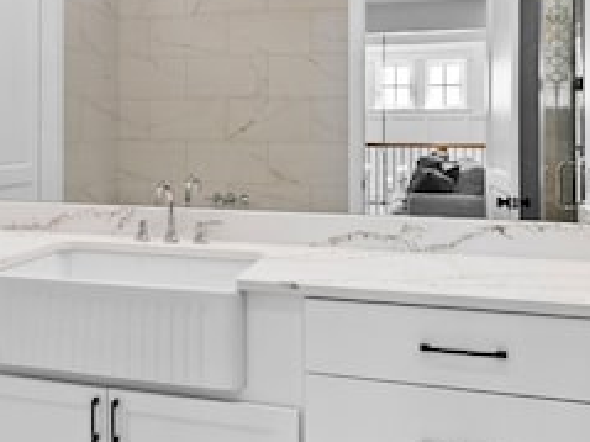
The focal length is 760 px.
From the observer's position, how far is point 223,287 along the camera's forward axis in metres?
2.12

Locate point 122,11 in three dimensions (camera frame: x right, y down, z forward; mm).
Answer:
(-567, -686, 2364)

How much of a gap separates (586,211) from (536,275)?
305mm

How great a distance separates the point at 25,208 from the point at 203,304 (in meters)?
1.02

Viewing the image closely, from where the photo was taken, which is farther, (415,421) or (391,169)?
(391,169)

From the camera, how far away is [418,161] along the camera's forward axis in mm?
2229

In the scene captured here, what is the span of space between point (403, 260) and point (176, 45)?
969 mm

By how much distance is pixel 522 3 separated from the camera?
2.12 meters

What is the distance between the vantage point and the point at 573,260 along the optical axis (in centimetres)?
212

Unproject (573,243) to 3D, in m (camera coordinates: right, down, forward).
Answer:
(0.73, 0.05, 2.13)

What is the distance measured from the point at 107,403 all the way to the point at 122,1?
126cm

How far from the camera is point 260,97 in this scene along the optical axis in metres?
2.30

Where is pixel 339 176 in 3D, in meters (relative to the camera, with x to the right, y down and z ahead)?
(0.12, -0.14, 2.28)

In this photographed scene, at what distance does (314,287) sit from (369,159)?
2.07ft

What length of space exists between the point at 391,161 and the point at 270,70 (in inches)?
17.9

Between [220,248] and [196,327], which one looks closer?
[196,327]

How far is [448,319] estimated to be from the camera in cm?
171

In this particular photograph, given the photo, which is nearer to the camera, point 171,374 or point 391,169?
point 171,374

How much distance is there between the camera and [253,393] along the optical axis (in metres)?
1.81

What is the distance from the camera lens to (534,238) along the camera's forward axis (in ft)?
7.06

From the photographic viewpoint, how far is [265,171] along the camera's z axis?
7.63ft
